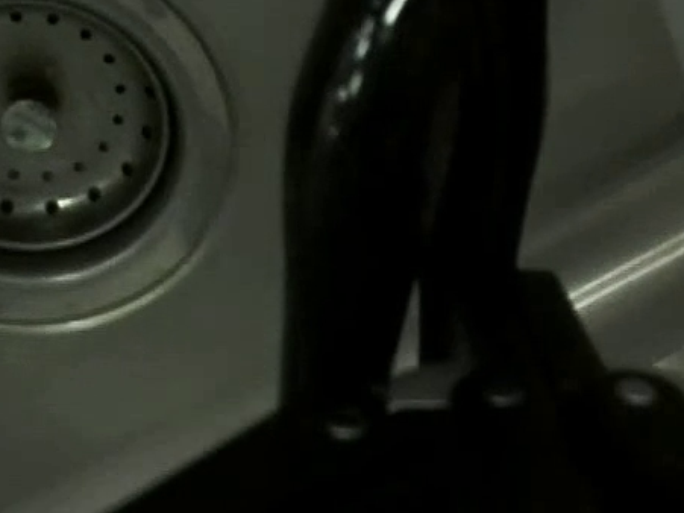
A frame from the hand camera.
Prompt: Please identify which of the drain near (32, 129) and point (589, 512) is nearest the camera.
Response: point (589, 512)

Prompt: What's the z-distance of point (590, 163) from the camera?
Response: 13.3 inches

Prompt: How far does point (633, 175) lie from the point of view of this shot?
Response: 13.4 inches

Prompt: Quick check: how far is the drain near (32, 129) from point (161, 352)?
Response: 3.2 inches

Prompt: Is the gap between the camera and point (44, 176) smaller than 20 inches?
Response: yep

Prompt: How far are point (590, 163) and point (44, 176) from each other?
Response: 6.4 inches

